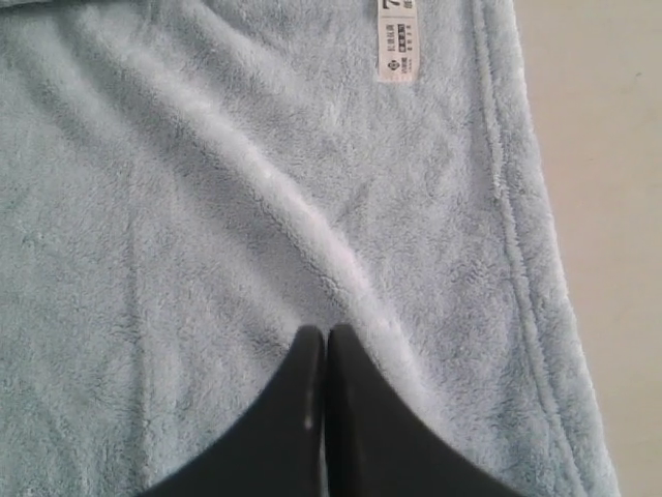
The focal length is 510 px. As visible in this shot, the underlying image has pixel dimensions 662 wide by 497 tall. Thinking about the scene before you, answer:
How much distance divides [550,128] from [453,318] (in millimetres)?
107

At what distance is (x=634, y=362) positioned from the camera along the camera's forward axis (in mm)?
219

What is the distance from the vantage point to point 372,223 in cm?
23.7

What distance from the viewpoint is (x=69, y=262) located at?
236 millimetres

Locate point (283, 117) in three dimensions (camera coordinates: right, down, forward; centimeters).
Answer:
(-2.2, -5.5, 25.4)

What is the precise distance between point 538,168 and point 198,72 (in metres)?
0.175

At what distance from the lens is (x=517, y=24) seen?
10.56 inches

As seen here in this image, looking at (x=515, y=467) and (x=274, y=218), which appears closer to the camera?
(x=515, y=467)

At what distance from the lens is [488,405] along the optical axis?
0.213m

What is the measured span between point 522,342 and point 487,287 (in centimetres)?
2.7

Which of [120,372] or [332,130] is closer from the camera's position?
[120,372]

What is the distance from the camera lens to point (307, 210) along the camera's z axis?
0.785 ft

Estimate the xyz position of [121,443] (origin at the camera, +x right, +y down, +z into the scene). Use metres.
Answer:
(-0.086, 0.090, 0.213)

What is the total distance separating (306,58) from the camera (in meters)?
0.263

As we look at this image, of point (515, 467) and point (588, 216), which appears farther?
point (588, 216)

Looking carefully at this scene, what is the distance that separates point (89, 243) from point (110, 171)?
1.44 inches

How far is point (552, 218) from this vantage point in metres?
0.238
